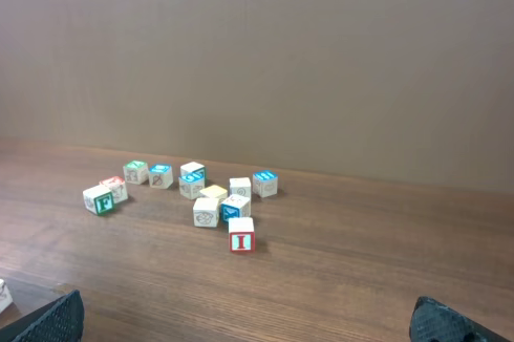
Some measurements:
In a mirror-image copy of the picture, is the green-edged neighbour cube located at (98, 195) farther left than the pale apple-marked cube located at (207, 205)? No
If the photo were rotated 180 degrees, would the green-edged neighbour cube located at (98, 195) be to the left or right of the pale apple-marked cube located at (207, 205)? Right
